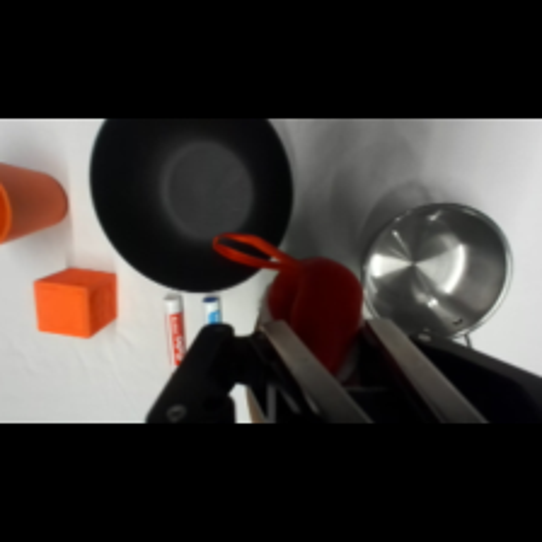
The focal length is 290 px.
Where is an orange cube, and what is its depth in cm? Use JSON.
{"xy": [76, 301], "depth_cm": 28.5}
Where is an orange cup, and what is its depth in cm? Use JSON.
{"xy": [25, 204], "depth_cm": 25.1}
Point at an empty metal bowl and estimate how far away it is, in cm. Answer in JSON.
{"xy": [436, 267], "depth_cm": 29.6}
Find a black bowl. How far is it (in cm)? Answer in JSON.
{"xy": [192, 194], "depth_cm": 29.9}
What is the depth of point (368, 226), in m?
0.297
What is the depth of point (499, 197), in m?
0.283
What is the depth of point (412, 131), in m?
0.273
